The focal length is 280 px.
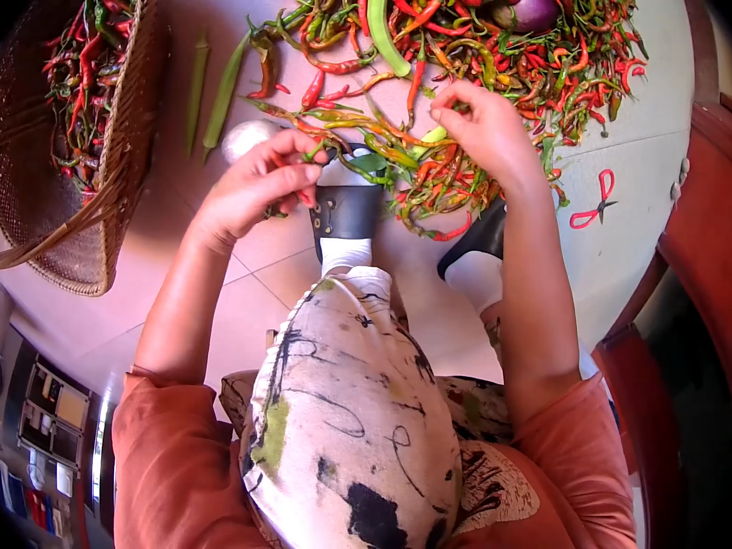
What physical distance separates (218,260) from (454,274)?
401mm

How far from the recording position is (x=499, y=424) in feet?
1.024

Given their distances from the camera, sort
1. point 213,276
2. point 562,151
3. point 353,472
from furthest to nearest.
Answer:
1. point 562,151
2. point 213,276
3. point 353,472

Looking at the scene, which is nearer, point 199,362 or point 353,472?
point 353,472

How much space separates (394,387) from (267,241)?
394 millimetres

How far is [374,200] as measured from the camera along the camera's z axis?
15.05 inches

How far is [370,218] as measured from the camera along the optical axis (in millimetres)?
388

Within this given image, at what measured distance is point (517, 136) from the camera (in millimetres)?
196

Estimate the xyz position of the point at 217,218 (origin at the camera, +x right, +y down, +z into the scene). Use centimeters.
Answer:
(-13.0, -4.8, 21.9)

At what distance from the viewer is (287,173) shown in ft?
0.703

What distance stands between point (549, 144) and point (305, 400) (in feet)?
1.620

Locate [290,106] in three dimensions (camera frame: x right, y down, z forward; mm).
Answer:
(-97, -216, 307)

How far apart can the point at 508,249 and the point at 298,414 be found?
0.733ft

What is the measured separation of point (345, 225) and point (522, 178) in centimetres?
24.0

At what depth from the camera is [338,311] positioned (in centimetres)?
20.2

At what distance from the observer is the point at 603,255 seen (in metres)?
0.589

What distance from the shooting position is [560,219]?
0.487 meters

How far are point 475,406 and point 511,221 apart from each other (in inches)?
10.50

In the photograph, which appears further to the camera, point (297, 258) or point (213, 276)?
point (297, 258)

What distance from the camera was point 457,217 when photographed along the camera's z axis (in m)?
0.469

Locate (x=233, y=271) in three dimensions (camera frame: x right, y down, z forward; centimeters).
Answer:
(-25.4, -0.6, 49.9)

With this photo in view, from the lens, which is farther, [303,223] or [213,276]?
[303,223]

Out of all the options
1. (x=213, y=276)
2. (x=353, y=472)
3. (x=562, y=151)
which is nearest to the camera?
(x=353, y=472)
